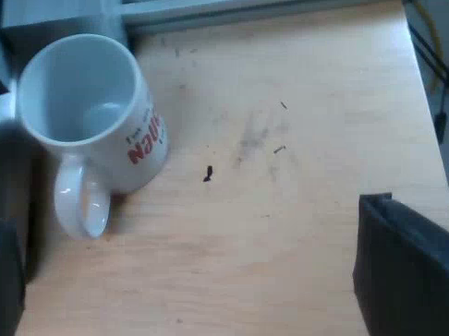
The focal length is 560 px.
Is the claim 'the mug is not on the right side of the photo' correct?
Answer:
yes
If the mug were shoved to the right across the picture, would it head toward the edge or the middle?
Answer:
the middle
